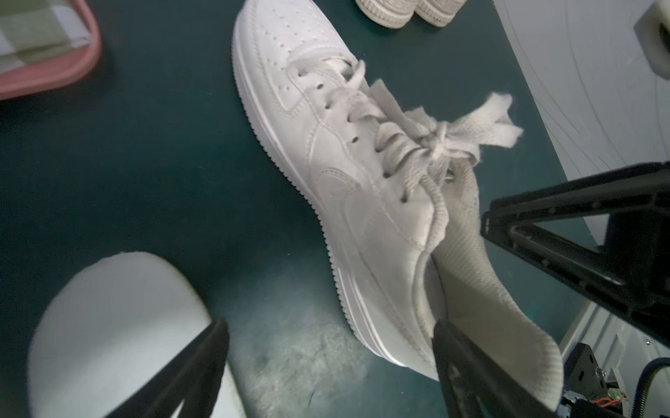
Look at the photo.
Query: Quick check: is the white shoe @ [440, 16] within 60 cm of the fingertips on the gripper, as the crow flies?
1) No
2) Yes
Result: 2
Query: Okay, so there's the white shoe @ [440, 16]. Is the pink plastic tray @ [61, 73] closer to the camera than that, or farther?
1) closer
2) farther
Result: 1
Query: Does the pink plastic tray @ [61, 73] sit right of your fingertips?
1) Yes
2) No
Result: 2
